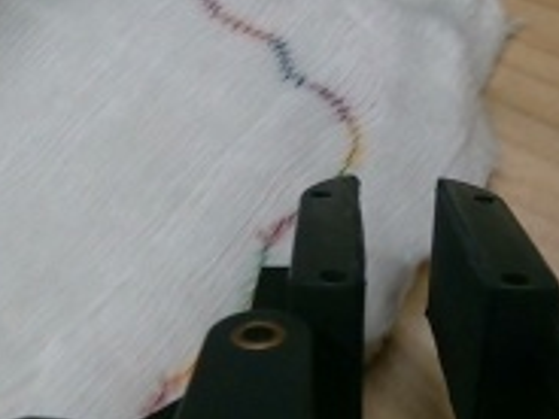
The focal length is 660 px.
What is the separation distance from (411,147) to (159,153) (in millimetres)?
55

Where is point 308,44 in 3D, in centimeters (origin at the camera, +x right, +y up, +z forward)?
(0.7, 3.9, 15.5)

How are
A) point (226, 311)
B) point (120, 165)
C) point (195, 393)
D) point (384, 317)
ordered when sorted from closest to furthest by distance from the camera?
1. point (195, 393)
2. point (384, 317)
3. point (226, 311)
4. point (120, 165)

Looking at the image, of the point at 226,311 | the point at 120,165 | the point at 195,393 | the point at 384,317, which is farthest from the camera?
the point at 120,165

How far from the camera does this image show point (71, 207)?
0.472 ft

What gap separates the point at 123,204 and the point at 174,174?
0.040ft

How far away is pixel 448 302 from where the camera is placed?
8.7 centimetres

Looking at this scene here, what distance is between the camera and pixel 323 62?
5.96 inches

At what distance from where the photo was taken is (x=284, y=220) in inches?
5.23

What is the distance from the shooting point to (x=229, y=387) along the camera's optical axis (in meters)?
0.063

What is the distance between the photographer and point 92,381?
0.397 feet

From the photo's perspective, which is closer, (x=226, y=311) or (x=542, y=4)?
(x=226, y=311)

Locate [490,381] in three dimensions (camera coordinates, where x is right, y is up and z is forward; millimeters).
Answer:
(24, -20, 73)

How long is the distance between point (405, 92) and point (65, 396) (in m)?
0.091

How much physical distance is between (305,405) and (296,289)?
1.6 cm

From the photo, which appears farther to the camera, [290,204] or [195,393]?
[290,204]

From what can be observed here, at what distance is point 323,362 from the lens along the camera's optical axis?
0.248ft

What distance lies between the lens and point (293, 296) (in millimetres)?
74

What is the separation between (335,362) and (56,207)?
0.293 ft

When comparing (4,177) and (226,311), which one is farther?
(4,177)

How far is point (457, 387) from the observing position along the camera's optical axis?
0.269 feet

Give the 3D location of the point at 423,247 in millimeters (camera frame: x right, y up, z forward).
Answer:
(25, -6, 110)

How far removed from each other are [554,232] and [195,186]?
0.073 meters
